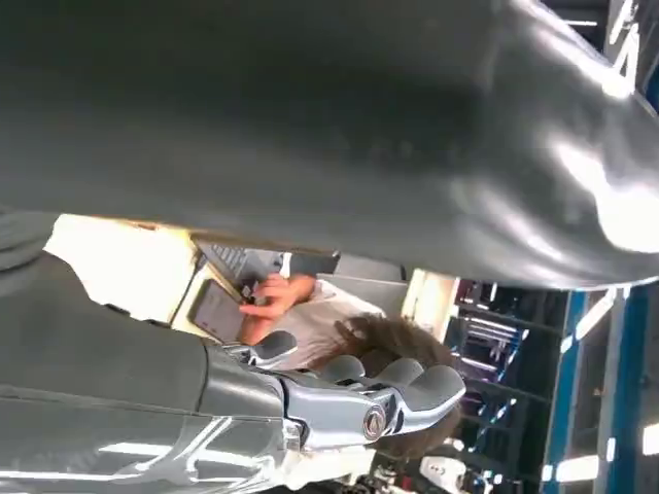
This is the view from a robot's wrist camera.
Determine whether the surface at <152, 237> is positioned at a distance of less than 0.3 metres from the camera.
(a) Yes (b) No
(b) No
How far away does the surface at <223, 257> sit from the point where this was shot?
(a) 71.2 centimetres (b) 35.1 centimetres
(a) 71.2 centimetres
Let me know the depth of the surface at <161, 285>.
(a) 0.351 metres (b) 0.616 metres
(b) 0.616 metres
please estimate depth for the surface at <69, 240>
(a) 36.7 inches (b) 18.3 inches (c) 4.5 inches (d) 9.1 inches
(b) 18.3 inches
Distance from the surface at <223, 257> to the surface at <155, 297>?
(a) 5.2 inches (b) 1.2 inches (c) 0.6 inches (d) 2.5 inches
(a) 5.2 inches
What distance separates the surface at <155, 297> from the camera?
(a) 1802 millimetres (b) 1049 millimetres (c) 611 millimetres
(c) 611 millimetres
